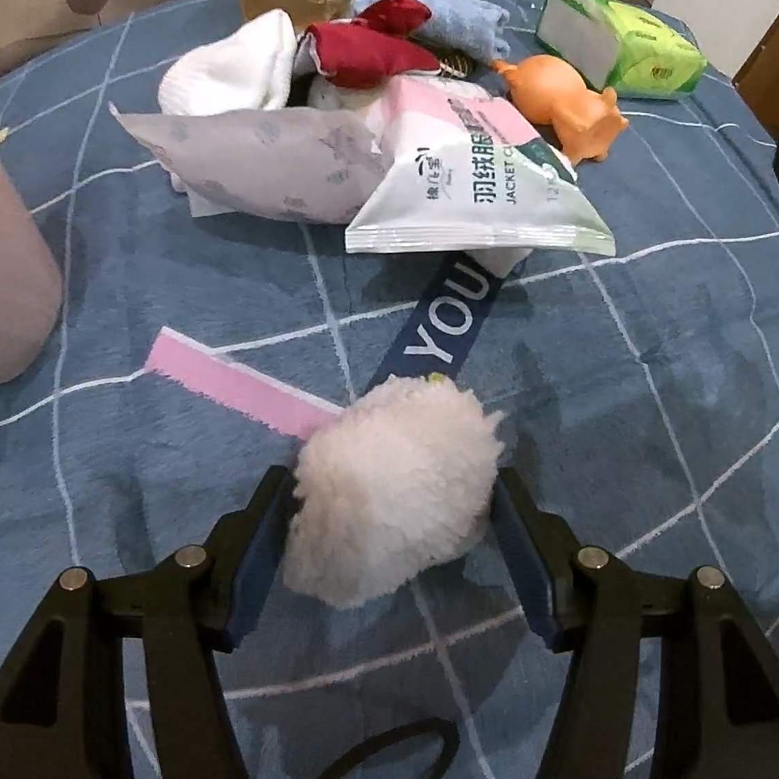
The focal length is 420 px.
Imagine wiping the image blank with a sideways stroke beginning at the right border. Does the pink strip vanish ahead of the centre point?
No
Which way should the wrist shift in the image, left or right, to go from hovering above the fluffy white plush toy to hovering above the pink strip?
Left
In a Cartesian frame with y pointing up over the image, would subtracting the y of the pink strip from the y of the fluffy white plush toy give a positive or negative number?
Negative
